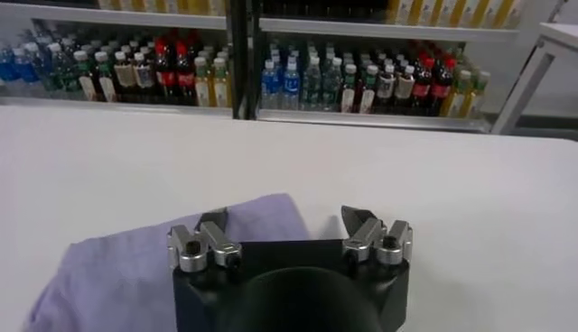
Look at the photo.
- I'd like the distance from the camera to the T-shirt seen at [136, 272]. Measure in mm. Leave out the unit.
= 191
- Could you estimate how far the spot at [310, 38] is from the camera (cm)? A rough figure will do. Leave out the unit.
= 125
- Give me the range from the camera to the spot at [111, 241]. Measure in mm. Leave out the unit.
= 208
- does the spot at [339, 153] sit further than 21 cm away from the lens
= yes
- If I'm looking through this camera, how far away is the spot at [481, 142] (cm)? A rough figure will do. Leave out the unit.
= 33
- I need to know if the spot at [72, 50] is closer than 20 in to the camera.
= no
